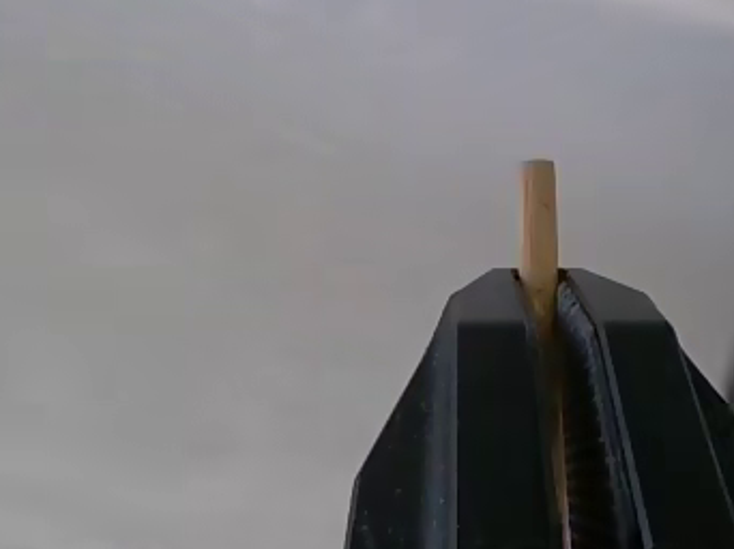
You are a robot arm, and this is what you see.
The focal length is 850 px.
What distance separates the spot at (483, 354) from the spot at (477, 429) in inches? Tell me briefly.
Estimated: 0.3 in.
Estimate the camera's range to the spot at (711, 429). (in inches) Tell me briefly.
2.6 in.
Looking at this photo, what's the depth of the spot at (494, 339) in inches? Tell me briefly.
About 2.9 in.
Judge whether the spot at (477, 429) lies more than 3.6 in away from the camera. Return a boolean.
False
